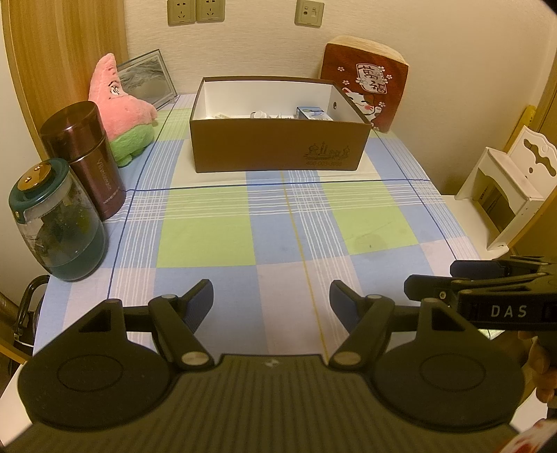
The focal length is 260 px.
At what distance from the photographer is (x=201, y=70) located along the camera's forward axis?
27.45 inches

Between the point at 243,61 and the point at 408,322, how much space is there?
32.67 inches

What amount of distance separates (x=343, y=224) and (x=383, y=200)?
0.122 m

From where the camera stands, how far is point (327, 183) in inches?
19.85

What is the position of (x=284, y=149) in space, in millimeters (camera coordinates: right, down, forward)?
(24, -135, 476)

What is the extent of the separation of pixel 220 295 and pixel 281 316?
0.085 meters

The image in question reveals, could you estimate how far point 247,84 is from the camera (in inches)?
23.10

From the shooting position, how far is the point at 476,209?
100.8 centimetres

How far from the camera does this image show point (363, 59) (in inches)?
21.30

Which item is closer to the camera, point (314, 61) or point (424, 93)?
point (314, 61)

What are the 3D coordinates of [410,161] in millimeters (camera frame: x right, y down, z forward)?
(362, -156, 595)

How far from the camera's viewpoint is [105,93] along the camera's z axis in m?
0.407

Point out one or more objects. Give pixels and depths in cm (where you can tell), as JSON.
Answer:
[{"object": "small blue-white carton", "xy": [313, 113], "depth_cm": 60.6}, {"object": "white stool", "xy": [508, 195]}, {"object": "teal-lidded glass jar", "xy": [57, 223]}, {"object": "red lucky-cat cushion", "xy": [366, 91], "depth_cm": 60.5}, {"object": "brown cardboard box", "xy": [279, 150], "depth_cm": 47.7}, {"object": "dark maroon flask", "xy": [84, 160], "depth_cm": 30.7}]

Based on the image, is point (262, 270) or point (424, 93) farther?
point (424, 93)

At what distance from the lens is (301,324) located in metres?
0.314

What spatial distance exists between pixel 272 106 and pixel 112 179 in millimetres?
449

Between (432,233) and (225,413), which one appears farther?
(432,233)

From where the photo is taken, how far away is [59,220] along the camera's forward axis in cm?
24.3
